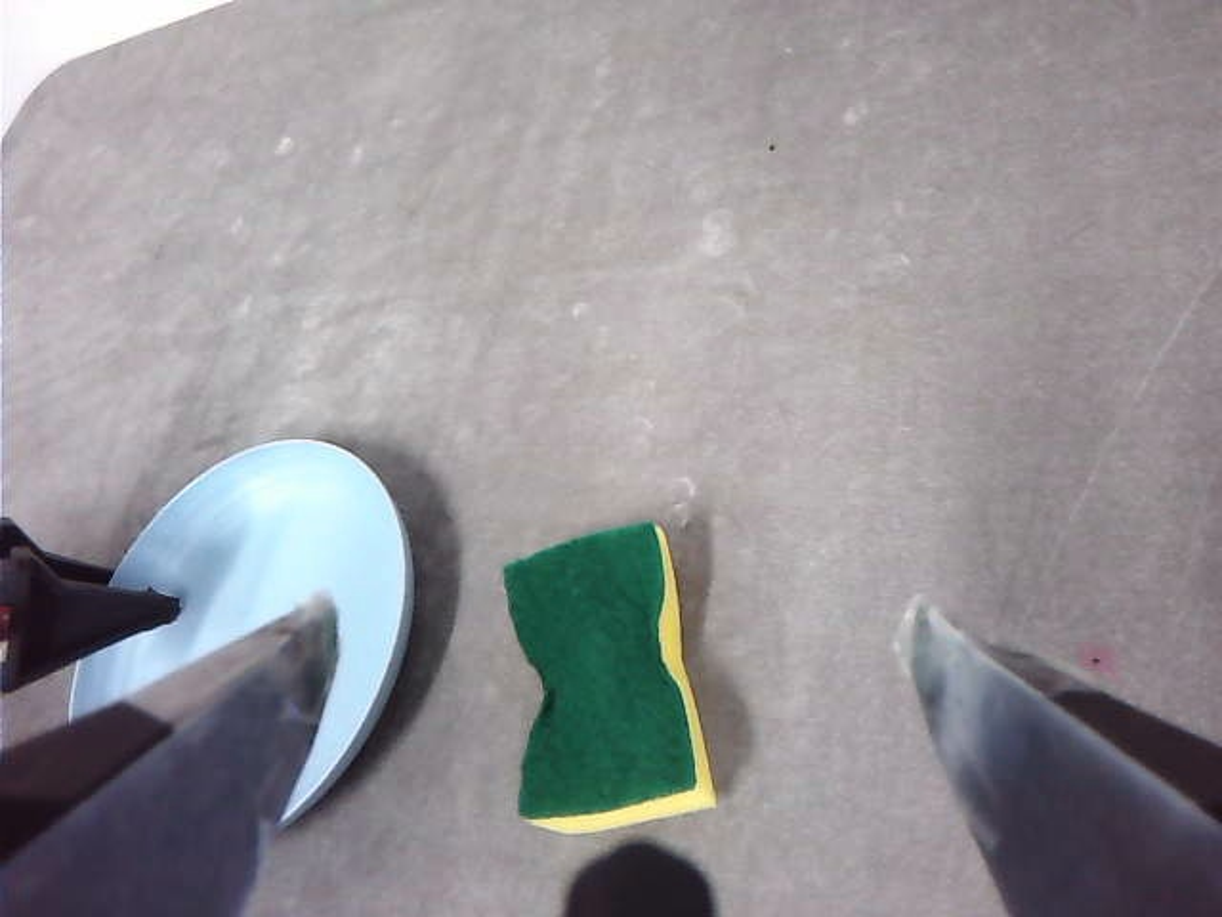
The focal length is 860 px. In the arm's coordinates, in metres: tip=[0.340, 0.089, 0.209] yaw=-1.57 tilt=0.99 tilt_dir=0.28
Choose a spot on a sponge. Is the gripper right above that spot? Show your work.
Sponge: pixel (617, 755)
Going straight down, the gripper lands at: (845, 824)
Gap right in the image ≈ -0.068 m
Gap up in the image ≈ 0.020 m
Image right, in the arm's axes = (cos(yaw), sin(yaw)) = (cos(-1.57), sin(-1.57)) = (0.001, -1.000)
Image up, in the arm's axes = (-sin(yaw), cos(yaw)) = (1.000, 0.001)
Move = gap right × image right + gap up × image up = -0.068 × (0.001, -1.000) + 0.020 × (1.000, 0.001) = (0.020, 0.068) m
New position = tip + move = (0.340, 0.089) + (0.020, 0.068) = (0.360, 0.157) m
Distance to move = √(0.020² + 0.068²) = 0.071 m
Lined up (within 0.02 m)? 0.071 ≥ 0.02, so no
